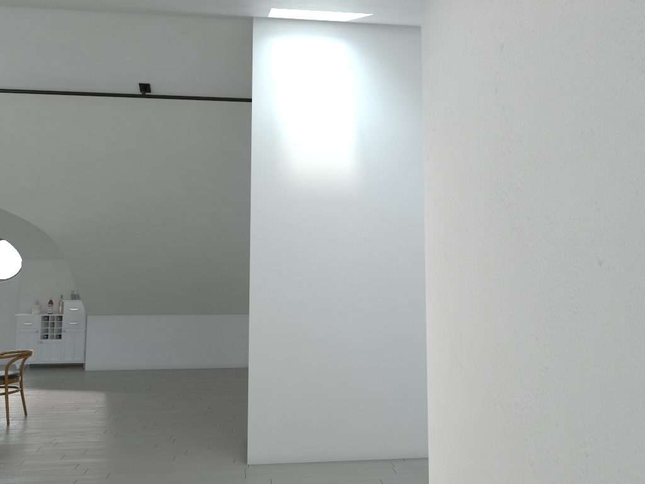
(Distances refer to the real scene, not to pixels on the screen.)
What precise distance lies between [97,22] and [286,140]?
243cm

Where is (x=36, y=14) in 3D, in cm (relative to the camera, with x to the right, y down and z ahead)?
(-281, -207, 549)

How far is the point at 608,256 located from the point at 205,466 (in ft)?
14.1

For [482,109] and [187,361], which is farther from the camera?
[187,361]

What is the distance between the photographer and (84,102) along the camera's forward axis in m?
6.27

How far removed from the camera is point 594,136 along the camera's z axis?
1026 mm

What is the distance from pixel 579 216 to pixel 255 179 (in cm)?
392

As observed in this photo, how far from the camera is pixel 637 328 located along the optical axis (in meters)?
0.91

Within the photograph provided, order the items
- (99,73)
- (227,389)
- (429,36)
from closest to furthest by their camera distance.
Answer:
(429,36)
(99,73)
(227,389)

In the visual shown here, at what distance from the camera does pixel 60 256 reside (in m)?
10.1

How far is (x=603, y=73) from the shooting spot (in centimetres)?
100

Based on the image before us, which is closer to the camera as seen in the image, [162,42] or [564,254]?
[564,254]

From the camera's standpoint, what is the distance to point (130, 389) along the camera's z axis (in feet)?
25.2

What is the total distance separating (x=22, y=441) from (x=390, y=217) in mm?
4028

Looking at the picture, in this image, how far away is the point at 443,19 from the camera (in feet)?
6.14

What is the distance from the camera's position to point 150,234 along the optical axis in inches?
315

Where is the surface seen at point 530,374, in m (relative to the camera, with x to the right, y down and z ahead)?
(0.47, 0.33, 1.25)

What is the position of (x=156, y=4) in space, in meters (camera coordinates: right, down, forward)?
(-1.15, -1.52, 3.85)

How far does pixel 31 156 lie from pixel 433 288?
633 cm

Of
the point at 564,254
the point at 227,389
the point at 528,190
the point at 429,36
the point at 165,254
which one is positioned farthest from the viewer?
the point at 165,254

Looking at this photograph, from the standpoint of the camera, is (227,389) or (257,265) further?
(227,389)

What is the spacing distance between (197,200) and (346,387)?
3.79 meters

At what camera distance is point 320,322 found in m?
4.77
